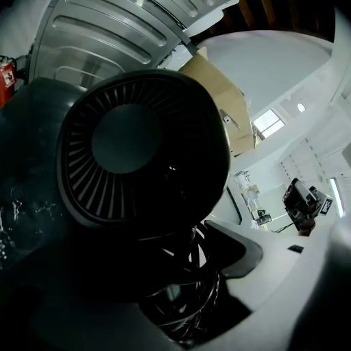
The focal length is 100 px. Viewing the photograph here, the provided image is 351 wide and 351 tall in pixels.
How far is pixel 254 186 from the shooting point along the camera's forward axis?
14.309 ft

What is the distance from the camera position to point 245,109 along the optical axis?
0.348 meters

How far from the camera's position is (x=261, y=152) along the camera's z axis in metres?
1.355

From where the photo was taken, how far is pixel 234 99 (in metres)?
0.327

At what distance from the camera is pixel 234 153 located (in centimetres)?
75.1

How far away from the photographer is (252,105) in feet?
2.386
